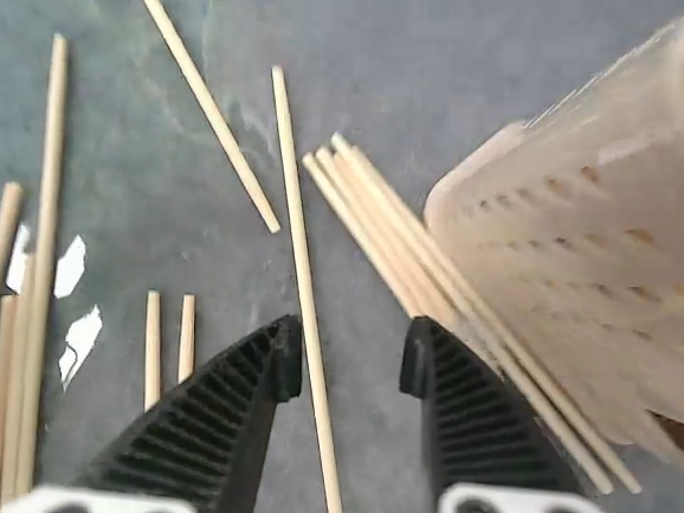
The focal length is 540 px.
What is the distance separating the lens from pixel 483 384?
106 mm

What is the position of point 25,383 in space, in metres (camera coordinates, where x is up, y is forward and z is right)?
(-0.052, 0.220, -0.130)

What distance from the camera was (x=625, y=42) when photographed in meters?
0.258

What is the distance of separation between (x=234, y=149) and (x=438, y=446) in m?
0.176

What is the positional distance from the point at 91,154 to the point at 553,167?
190 millimetres

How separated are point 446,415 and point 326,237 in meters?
0.149

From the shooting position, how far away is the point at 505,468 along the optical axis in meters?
0.086

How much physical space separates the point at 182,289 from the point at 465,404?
161 mm

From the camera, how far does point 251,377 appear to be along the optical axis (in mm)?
110

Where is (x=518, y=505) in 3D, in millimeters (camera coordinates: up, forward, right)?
(-34, 77, 25)

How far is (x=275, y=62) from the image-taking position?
0.241m

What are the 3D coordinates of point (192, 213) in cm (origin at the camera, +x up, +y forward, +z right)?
(1.9, 23.5, -6.6)

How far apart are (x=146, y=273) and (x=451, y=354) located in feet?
0.522

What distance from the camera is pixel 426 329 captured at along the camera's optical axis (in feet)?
0.414

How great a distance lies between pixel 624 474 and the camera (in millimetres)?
250

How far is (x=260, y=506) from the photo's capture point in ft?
0.761

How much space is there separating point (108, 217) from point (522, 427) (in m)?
0.195

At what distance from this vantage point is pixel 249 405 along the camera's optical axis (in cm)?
10.1
